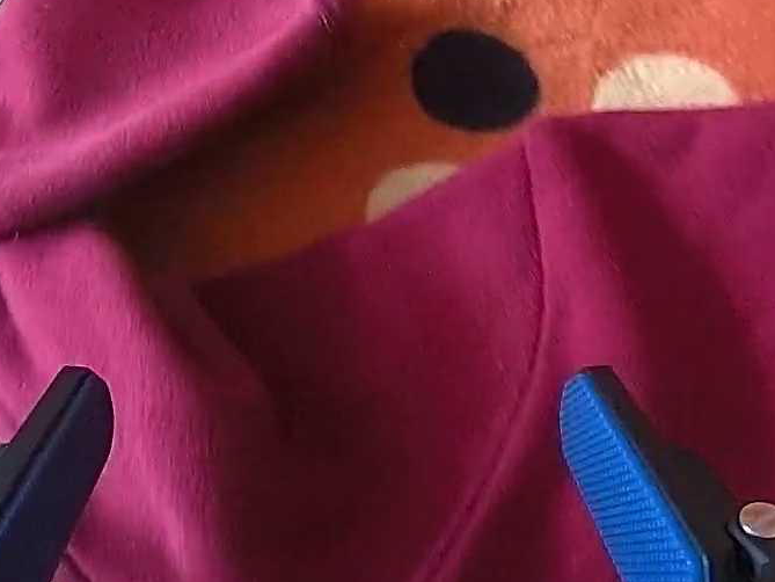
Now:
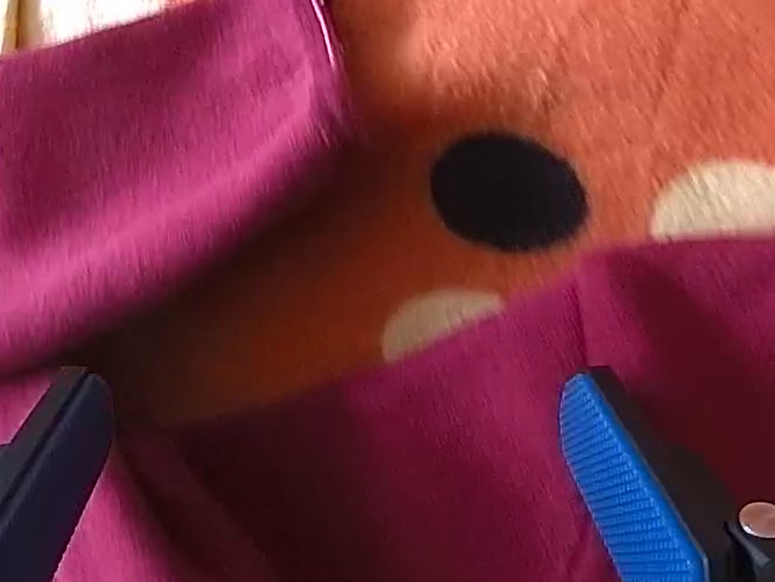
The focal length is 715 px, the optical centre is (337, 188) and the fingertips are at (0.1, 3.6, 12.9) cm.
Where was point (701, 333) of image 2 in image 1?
[632, 187]
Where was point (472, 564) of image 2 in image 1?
[437, 389]
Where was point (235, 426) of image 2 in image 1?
[239, 275]
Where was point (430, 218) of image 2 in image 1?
[410, 101]
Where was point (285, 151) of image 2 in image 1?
[291, 40]
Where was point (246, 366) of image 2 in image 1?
[251, 220]
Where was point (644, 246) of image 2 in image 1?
[582, 116]
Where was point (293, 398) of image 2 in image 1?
[291, 253]
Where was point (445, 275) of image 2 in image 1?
[422, 149]
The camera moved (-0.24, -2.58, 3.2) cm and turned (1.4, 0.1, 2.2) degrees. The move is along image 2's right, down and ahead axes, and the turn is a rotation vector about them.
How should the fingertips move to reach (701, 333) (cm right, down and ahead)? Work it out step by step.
Same point in image 1: (632, 187)
Lens distortion: too large to triangulate
Depth by eye ~ 11.7 cm
Right of the camera ~ 6.7 cm
Down from the camera ~ 2.7 cm
Offset = (right, down, depth) - fingertips = (6.7, 2.7, 11.7) - (0.1, 3.6, 12.9) = (6.6, -0.9, -1.2) cm
Between the fingers? no
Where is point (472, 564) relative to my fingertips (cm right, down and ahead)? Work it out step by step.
Same point in image 1: (437, 389)
Lens distortion: too large to triangulate
Depth by eye ~ 12.6 cm
Right of the camera ~ 2.7 cm
Down from the camera ~ 7.4 cm
Offset = (right, down, depth) - fingertips = (2.7, 7.4, 12.6) - (0.1, 3.6, 12.9) = (2.6, 3.8, -0.3) cm
Between the fingers? no
